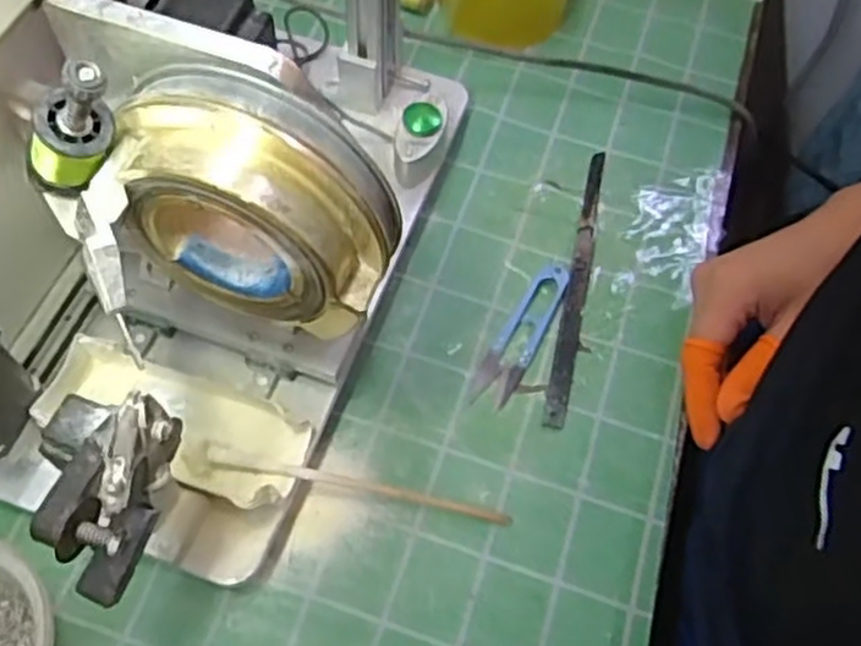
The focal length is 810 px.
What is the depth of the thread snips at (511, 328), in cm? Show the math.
Opposite edges: (546, 267), (474, 400)
Physical size parallel to the image plane ≈ 8.8 cm
Size in the image = sqrt((546 - 474)^2 + (400 - 267)^2) = 151 px
Distance from the camera = focal length * physical size / size in the image = 810 * 8.8 / 151 = 47.2 cm
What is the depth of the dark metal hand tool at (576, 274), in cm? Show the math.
Opposite edges: (605, 153), (552, 428)
Physical size parallel to the image plane ≈ 17.1 cm
Size in the image = sqrt((605 - 552)^2 + (428 - 153)^2) = 280 px
Distance from the camera = focal length * physical size / size in the image = 810 * 17.1 / 280 = 49.5 cm
